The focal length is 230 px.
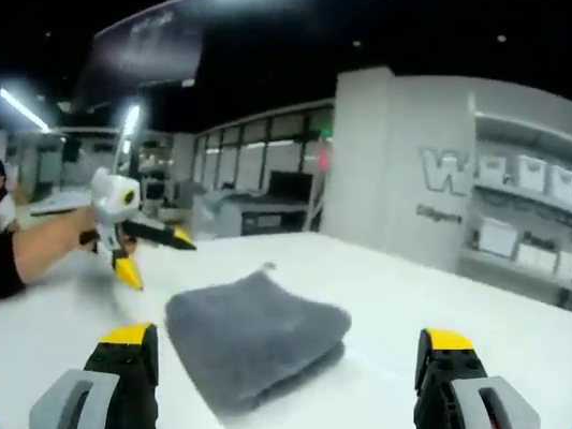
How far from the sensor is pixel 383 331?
1.003ft

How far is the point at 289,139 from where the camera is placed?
4.194 metres

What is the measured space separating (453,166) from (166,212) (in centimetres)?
447.8

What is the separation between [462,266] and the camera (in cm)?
189.6

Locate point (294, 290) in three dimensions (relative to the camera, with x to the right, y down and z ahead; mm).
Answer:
(18, 151, 438)

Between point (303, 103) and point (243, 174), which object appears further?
point (243, 174)

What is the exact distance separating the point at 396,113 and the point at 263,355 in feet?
9.852

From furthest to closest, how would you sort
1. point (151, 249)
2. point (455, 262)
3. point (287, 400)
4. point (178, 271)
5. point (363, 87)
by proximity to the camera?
point (363, 87), point (455, 262), point (151, 249), point (178, 271), point (287, 400)

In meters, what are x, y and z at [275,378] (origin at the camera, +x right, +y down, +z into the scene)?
(-0.009, 0.144, 0.163)

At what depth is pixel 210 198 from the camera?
2325mm

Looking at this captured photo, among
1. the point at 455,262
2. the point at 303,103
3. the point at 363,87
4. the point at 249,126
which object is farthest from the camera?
the point at 249,126

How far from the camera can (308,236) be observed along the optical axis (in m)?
0.973

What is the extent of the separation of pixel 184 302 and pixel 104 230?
17.4 cm

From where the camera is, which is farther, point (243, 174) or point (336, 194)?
point (243, 174)

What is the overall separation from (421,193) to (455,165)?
1.794 ft

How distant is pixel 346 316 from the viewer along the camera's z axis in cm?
23.6

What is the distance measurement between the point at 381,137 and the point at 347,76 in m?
1.042

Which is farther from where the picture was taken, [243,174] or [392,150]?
[243,174]

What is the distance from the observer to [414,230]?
232.0cm

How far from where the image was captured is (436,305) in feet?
1.315

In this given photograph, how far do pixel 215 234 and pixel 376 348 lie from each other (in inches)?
90.45

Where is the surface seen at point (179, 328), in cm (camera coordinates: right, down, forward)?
(-13.0, 13.8, 23.1)

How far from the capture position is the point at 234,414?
0.141m
